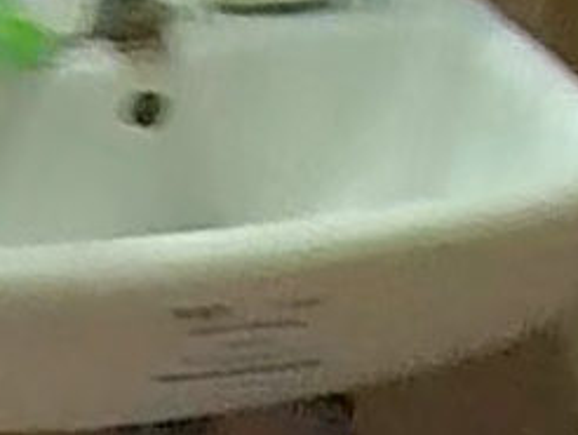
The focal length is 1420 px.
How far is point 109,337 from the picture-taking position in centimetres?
58.3

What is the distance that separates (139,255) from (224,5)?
0.26 meters

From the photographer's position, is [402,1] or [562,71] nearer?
[562,71]

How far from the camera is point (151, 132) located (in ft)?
2.48

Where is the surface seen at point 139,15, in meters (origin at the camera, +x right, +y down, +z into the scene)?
(-0.082, -0.111, 0.790)

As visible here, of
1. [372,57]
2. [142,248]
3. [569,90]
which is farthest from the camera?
[372,57]

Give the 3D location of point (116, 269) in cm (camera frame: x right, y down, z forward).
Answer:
(-7.0, 2.1, 57.1)

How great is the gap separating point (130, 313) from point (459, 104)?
10.94 inches

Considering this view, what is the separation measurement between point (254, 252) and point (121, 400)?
9.4 cm

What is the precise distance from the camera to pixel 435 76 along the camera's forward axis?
0.77 metres

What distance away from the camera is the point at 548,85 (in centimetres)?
72.3

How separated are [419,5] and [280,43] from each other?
0.08 metres

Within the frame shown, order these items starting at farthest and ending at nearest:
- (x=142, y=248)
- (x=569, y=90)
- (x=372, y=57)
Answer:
(x=372, y=57), (x=569, y=90), (x=142, y=248)

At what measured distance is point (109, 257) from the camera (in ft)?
1.87

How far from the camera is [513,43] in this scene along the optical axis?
0.73 meters

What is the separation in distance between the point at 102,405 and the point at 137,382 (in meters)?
0.03

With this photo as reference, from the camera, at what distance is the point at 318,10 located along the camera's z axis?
77.8cm

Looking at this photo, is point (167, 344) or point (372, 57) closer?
point (167, 344)

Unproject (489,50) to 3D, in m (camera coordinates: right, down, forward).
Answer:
(0.104, -0.086, 0.745)

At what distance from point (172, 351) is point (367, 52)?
263mm

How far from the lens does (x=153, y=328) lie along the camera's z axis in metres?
0.57

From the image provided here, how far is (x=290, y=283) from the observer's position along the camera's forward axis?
57.5cm

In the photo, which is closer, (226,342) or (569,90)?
(226,342)
